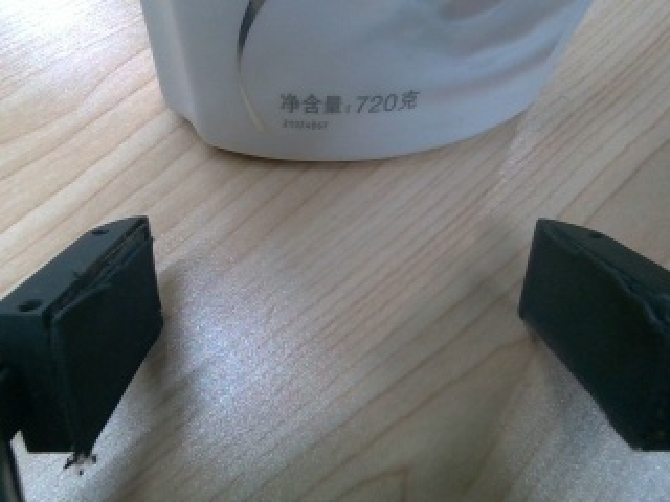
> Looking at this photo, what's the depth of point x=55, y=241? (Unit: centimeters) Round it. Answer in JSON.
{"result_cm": 10}
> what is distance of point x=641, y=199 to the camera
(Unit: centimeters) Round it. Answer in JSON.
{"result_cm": 12}
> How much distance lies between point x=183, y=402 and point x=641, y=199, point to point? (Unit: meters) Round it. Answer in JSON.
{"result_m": 0.12}
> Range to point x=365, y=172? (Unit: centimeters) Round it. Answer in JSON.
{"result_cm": 12}
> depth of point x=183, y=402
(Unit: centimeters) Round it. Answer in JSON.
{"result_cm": 9}
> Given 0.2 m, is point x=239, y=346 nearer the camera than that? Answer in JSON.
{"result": true}
